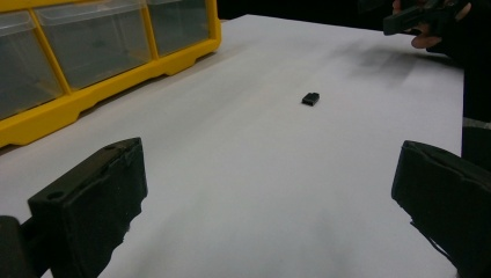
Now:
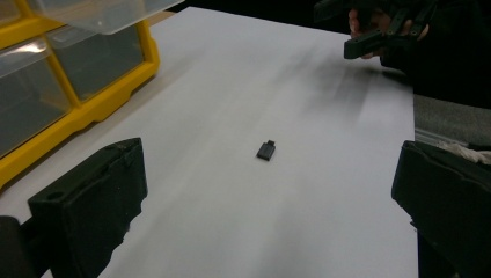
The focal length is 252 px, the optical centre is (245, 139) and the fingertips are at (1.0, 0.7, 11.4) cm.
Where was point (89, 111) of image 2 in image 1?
[164, 64]
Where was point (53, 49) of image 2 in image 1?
[148, 4]
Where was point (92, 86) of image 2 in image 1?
[168, 46]
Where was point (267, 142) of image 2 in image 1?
[312, 93]
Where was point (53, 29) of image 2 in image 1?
out of view
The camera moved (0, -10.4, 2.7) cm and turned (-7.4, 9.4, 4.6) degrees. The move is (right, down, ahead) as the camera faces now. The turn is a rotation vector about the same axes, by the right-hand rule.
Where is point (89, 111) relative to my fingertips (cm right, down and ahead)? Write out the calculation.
Match in image 1: (164, 64)
Lens distortion: small
Without the rotation = (164, 64) rotated by (7.4, -9.4, -4.6) degrees = (102, 29)
Shift in y = 29 - 111 = -82 px
Pixels from centre = 29 - 139 = -110 px
Depth = (focal length * move down - pixels from centre * move ahead) / shift = (252 * (-10.4) - (-110) * 2.7) / (-82) = (-2620.8 - (-297)) / (-82) = -2323.8 / (-82) = 28.3 cm
Right of the camera ~ -17.7 cm
Down from the camera ~ -3.1 cm
Offset = (right, down, depth) - fingertips = (-17.7, -3.1, 28.3) - (1.0, 0.7, 11.4) = (-18.7, -3.8, 16.9) cm
Between the fingers? no
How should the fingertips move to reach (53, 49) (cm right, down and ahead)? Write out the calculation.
Match in image 1: (148, 4)
Lens distortion: small
Without the rotation = (148, 4) rotated by (7.4, -9.4, -4.6) degrees = (71, -45)
Shift in y = -45 - 49 = -94 px
Pixels from centre = -45 - 139 = -184 px
Depth = (focal length * move down - pixels from centre * move ahead) / shift = (252 * (-10.4) - (-184) * 2.7) / (-94) = (-2620.8 - (-496.8)) / (-94) = -2124 / (-94) = 22.6 cm
Right of the camera ~ -17.4 cm
Down from the camera ~ -8.2 cm
Offset = (right, down, depth) - fingertips = (-17.4, -8.2, 22.6) - (1.0, 0.7, 11.4) = (-18.4, -8.9, 11.2) cm
Between the fingers? no
